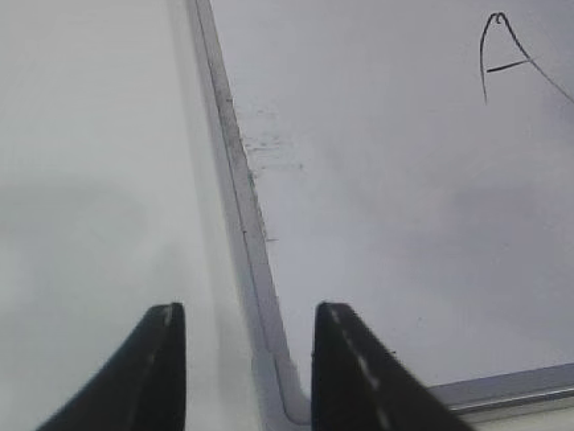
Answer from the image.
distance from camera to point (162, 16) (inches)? about 19.0 in
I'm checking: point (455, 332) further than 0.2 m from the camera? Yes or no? yes
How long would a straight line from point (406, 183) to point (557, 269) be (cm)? about 9.1 cm
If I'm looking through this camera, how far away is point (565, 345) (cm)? about 33.4 cm
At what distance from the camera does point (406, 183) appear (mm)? about 390 mm
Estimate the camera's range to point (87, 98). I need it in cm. about 43.0 cm
